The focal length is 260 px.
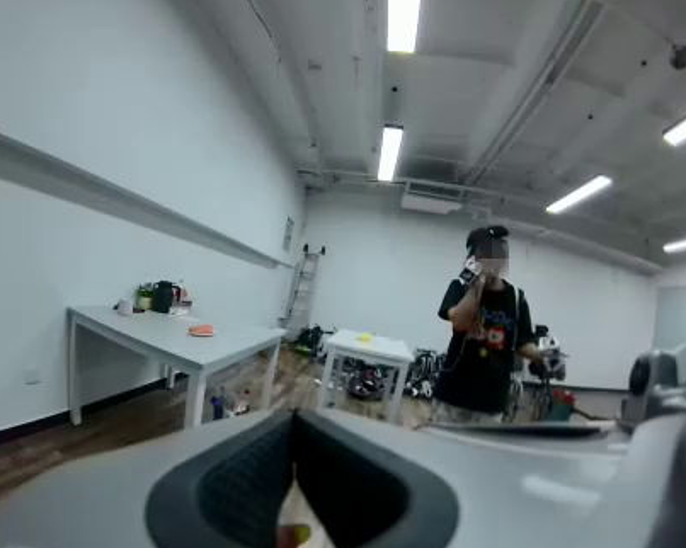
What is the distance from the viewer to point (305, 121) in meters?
2.745

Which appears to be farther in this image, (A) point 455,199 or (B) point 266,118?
(A) point 455,199

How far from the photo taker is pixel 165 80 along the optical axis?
1.193 meters

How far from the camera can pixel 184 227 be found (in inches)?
72.30

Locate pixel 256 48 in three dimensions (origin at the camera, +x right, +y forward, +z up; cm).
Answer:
(-66.5, 179.1, 204.5)

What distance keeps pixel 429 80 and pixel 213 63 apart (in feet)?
6.986

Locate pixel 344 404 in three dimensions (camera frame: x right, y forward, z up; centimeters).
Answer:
(5.2, 237.1, -127.3)

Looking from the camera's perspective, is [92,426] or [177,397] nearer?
[92,426]

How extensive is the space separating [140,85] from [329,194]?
3.964 m

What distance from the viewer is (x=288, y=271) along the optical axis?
459.6 cm

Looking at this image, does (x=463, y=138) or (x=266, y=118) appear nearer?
(x=266, y=118)

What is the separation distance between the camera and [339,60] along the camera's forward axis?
2145mm

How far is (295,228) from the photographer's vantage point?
14.471 ft

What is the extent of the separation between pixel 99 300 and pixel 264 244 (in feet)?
7.287

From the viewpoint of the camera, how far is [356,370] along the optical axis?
3.631m

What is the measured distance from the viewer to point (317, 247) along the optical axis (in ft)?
15.602

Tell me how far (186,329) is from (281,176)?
2851mm

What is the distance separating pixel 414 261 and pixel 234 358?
4.063 meters

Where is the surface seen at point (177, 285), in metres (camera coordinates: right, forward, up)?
(-1.137, 1.538, -0.073)

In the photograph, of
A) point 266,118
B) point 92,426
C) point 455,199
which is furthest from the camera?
point 455,199

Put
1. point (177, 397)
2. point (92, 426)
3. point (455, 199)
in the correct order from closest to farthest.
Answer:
point (92, 426)
point (177, 397)
point (455, 199)

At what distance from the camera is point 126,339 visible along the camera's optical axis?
0.843 metres

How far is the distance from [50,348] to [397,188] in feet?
16.460
